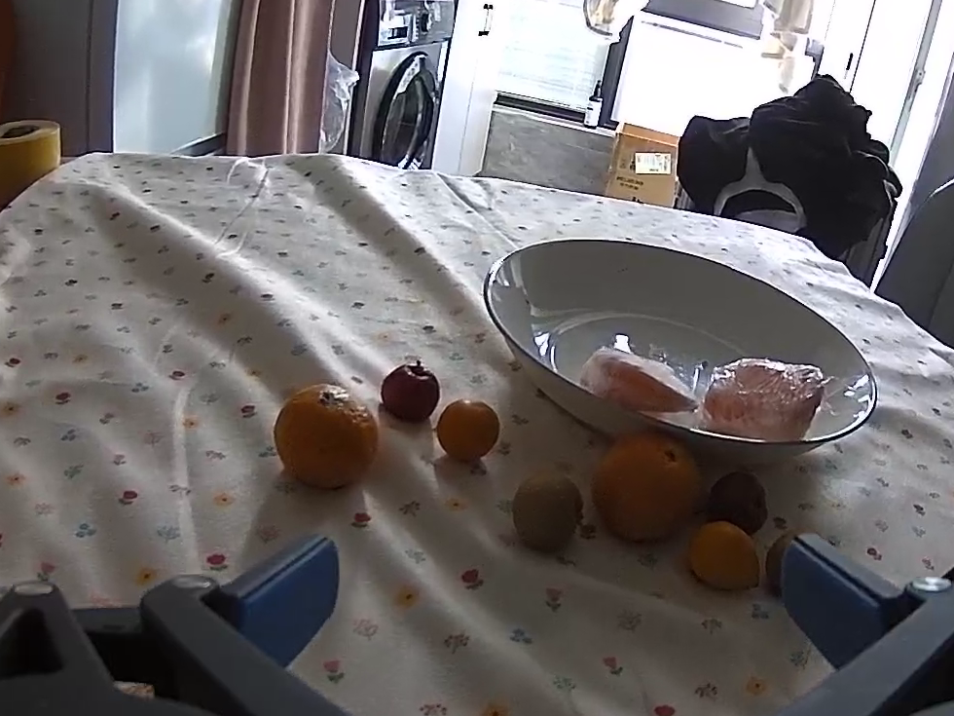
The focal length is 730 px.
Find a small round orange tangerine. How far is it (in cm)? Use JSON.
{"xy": [327, 433], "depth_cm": 24.9}
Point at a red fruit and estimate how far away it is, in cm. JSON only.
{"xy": [408, 394], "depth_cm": 30.2}
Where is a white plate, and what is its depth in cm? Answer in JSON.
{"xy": [570, 297], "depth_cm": 41.2}
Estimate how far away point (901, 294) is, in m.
1.212
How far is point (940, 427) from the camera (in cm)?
40.2
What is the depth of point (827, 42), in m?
2.430
